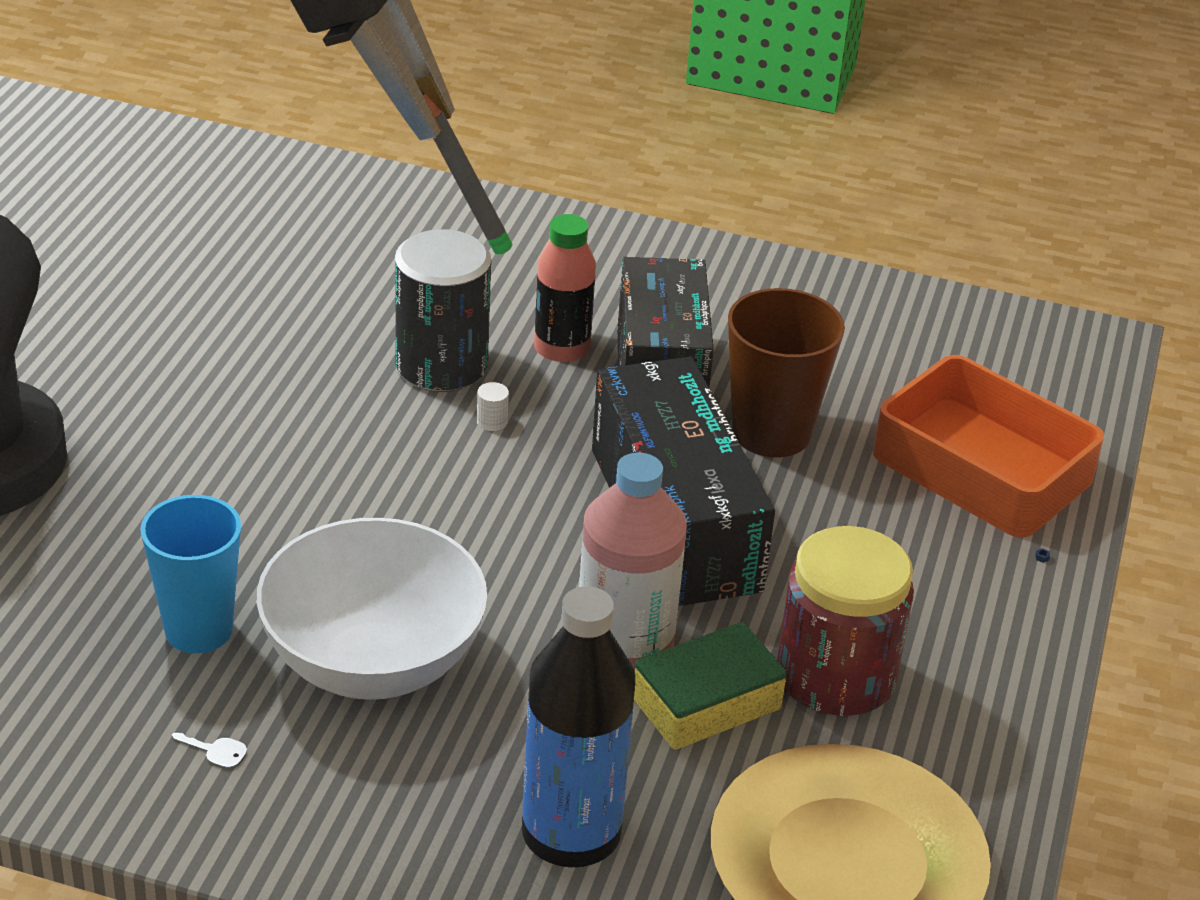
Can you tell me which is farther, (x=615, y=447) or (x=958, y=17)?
(x=958, y=17)

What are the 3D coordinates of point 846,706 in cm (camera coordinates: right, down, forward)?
(16.6, 17.3, 152.2)

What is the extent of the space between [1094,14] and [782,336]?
7.641 feet

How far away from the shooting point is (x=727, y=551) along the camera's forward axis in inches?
62.58

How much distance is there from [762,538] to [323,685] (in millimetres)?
329

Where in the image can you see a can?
(442, 310)

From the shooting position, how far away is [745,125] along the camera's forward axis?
3524 millimetres

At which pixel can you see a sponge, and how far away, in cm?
(709, 685), 150.0 cm

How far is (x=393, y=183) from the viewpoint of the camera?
6.627 ft

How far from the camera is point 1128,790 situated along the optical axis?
2474 mm

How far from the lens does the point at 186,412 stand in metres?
1.750

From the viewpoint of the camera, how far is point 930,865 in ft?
4.693

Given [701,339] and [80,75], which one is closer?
[701,339]

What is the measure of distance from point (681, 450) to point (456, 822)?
13.13 inches

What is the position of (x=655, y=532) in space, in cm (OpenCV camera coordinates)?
(3.7, 5.4, 148.9)

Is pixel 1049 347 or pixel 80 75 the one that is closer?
pixel 1049 347

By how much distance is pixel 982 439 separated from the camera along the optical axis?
1.776 m

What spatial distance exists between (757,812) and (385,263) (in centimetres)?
67.5

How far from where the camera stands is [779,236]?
328.7 centimetres
